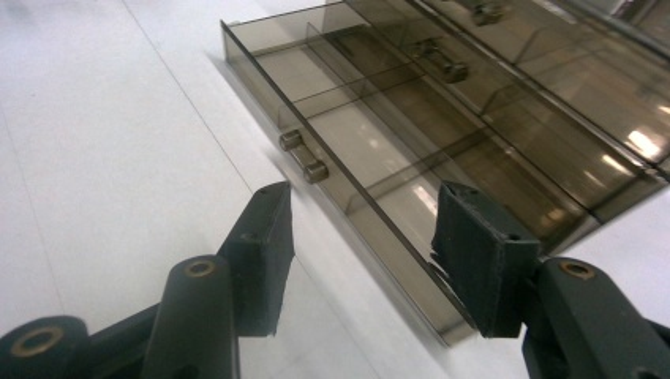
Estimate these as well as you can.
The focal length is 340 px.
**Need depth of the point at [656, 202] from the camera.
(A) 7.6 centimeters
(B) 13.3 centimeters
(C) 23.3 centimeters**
(C) 23.3 centimeters

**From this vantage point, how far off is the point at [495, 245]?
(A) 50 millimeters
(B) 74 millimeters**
(B) 74 millimeters

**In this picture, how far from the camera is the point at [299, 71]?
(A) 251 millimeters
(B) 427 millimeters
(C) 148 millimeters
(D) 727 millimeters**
(A) 251 millimeters

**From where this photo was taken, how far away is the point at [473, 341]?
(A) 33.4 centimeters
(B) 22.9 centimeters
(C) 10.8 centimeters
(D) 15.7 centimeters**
(D) 15.7 centimeters

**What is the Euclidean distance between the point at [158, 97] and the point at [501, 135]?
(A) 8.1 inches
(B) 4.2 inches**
(A) 8.1 inches

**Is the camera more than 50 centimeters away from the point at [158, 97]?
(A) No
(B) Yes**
(A) No

